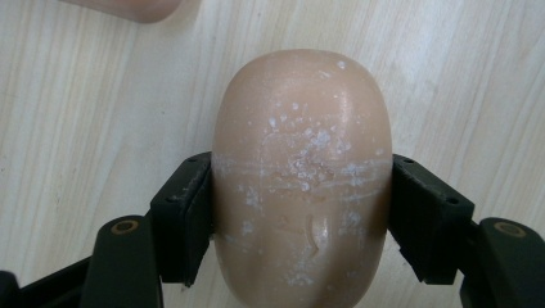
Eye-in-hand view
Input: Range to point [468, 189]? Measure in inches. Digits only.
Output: 6
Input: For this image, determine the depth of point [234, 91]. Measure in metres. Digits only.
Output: 0.08
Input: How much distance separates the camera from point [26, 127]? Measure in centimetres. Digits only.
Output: 15
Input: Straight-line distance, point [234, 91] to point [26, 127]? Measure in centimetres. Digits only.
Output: 14
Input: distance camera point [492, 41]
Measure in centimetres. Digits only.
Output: 14
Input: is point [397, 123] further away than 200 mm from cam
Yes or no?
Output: no
